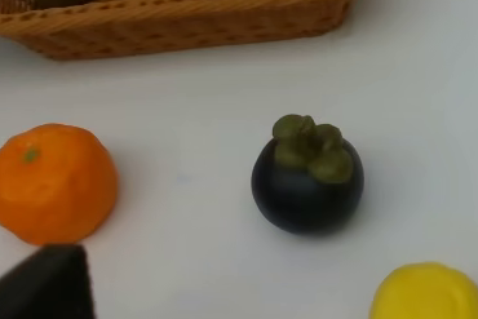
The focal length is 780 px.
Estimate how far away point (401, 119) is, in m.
0.50
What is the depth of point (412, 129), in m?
0.49
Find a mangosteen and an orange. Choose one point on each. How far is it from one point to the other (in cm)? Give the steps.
Mangosteen: at (309, 180), depth: about 41.1 cm
Orange: at (51, 184), depth: about 44.0 cm
Difference across the image: about 14.5 cm
Depth difference = 44.0 - 41.1 = 2.9 cm
Straight-line distance = sqrt(difference across the image^2 + depth difference^2) = sqrt(14.5^2 + 2.9^2) = 14.8 cm
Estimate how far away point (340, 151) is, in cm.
41.8
